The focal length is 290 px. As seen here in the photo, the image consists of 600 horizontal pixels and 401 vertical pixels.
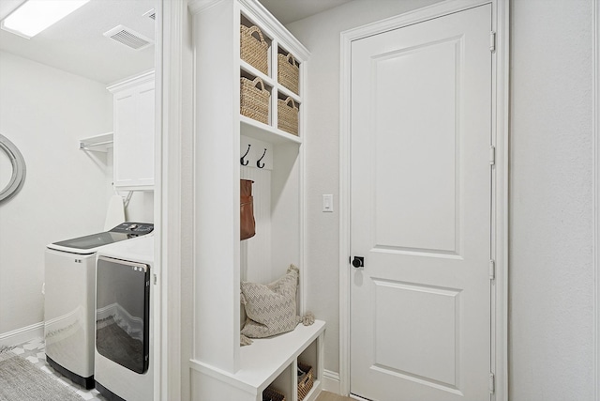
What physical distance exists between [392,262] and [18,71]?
360 cm

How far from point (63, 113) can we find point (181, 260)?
260cm

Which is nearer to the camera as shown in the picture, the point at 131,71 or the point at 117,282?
the point at 117,282

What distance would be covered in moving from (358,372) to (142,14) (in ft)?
9.02

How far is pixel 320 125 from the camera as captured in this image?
1.97m

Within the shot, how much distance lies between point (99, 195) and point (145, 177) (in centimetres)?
143

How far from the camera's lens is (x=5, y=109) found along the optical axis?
2566 millimetres

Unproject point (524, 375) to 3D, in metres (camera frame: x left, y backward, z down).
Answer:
(-0.93, -1.19, 0.72)

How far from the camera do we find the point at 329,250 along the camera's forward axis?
6.38 ft

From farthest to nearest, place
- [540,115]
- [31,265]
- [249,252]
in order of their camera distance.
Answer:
[31,265] > [249,252] > [540,115]

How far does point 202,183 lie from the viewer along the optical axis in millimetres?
1473

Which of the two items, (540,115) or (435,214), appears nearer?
(540,115)

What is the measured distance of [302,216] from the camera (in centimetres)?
200

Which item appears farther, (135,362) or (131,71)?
(131,71)

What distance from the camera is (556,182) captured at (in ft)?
2.71

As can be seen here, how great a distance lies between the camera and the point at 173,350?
143cm

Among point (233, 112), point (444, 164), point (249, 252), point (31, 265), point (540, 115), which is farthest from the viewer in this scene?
point (31, 265)

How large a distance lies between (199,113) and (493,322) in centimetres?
186

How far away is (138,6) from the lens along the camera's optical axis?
1.88 meters

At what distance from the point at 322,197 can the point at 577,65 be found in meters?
1.40

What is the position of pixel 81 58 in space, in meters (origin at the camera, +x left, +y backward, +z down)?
(2.01, -2.64, -1.30)

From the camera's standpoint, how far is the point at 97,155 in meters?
3.21

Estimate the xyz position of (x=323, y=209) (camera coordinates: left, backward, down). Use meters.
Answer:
(-0.16, -1.96, 0.06)
